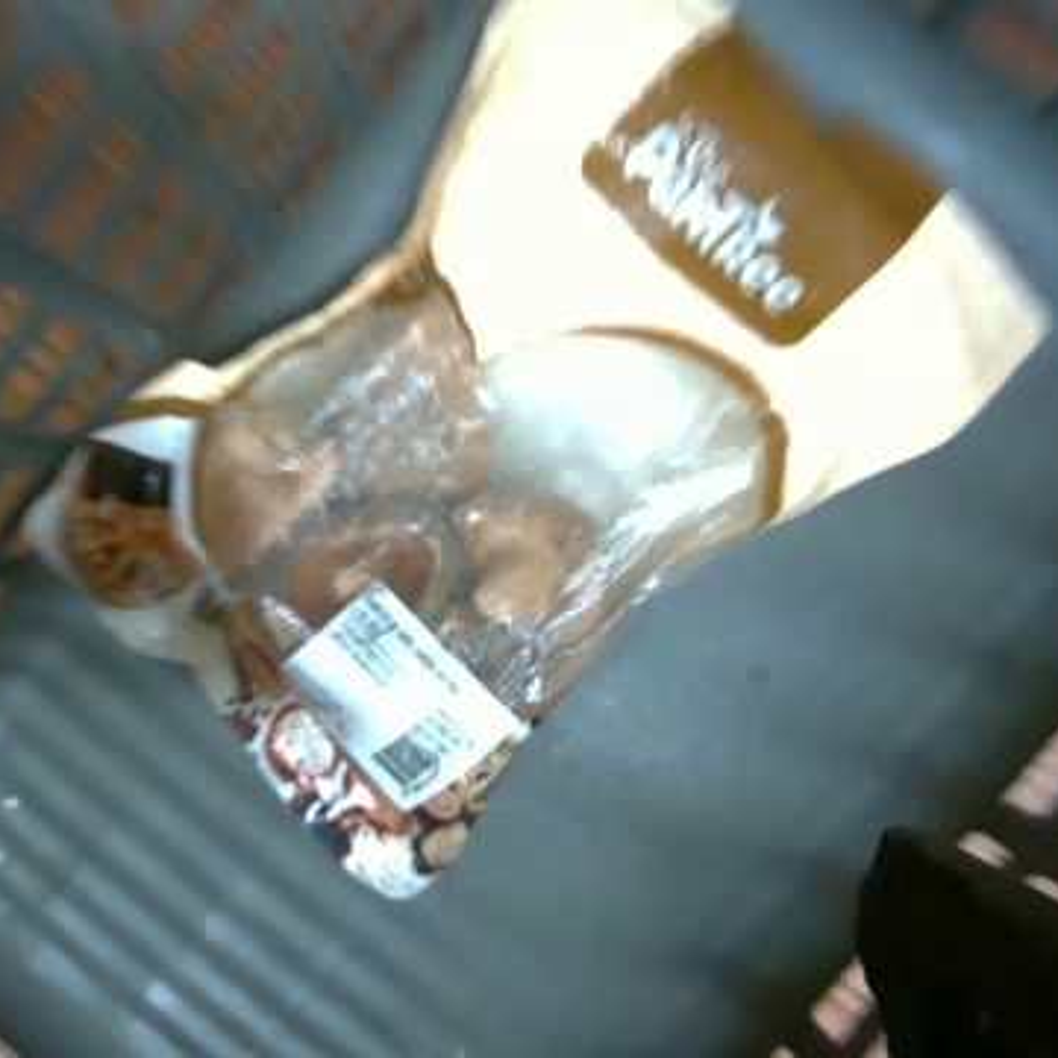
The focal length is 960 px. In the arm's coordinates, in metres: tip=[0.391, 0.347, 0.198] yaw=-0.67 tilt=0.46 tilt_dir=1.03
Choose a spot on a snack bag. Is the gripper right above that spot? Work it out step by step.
Snack bag: at (692, 318)
Spot straight below the gripper: (428, 673)
Gap right in the picture ~ 0.062 m
Gap up in the picture ~ 0.085 m
Picture right, in the arm's axes = (cos(yaw), sin(yaw)) = (cos(-0.67), sin(-0.67)) = (0.784, -0.621)
Picture up, in the arm's axes = (-sin(yaw), cos(yaw)) = (0.621, 0.784)
Move = gap right * picture right + gap up * picture up = 0.062 * (0.784, -0.621) + 0.085 * (0.621, 0.784) = (0.101, 0.028) m
Target = tip + move = (0.391, 0.347) + (0.101, 0.028) = (0.492, 0.375) m
Length of the move = sqrt(0.101**2 + 0.028**2) = 0.105 m
Lined up (within 0.02 m)? 0.105 >= 0.02, so no
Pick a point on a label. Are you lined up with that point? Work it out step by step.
Label: at (415, 721)
Spot straight below the gripper: (428, 673)
Gap right in the picture ~ -0.003 m
Gap up in the picture ~ -0.012 m
Picture right, in the arm's axes = (cos(yaw), sin(yaw)) = (cos(-0.67), sin(-0.67)) = (0.784, -0.621)
Picture up, in the arm's axes = (-sin(yaw), cos(yaw)) = (0.621, 0.784)
Move = gap right * picture right + gap up * picture up = -0.003 * (0.784, -0.621) + (-0.012) * (0.621, 0.784) = (-0.010, -0.008) m
Target = tip + move = (0.391, 0.347) + (-0.010, -0.008) = (0.381, 0.339) m
Length of the move = sqrt((-0.010)**2 + (-0.008)**2) = 0.013 m
Lined up (within 0.02 m)? 0.013 < 0.02, so yes
